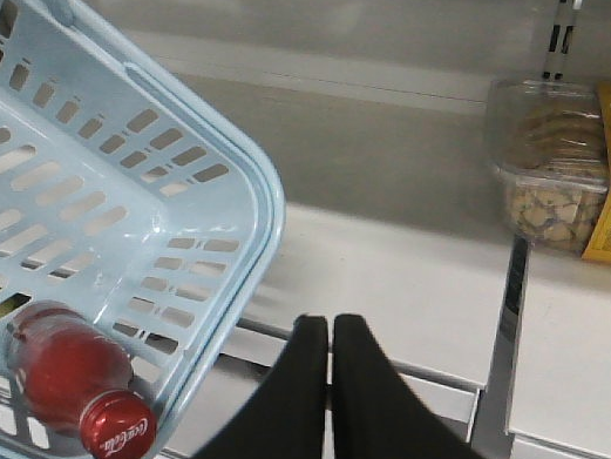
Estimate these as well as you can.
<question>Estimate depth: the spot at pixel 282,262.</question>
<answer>The depth is 49.5 cm.</answer>
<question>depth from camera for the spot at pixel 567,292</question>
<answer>Looks like 44.2 cm.</answer>
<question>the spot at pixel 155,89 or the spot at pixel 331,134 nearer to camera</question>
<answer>That's the spot at pixel 155,89.</answer>
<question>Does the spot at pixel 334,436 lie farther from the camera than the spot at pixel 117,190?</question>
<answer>no</answer>
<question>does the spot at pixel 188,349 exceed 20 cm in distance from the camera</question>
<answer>yes</answer>
